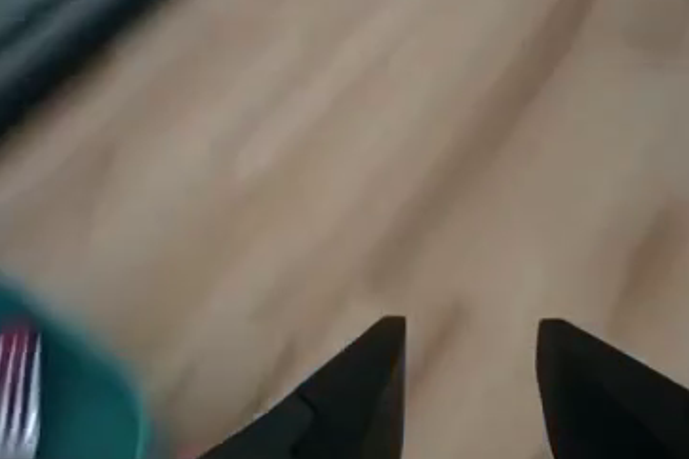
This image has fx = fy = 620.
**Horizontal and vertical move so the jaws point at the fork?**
214 millimeters to the left, then 134 millimeters down.

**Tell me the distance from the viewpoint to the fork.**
About 295 millimeters.

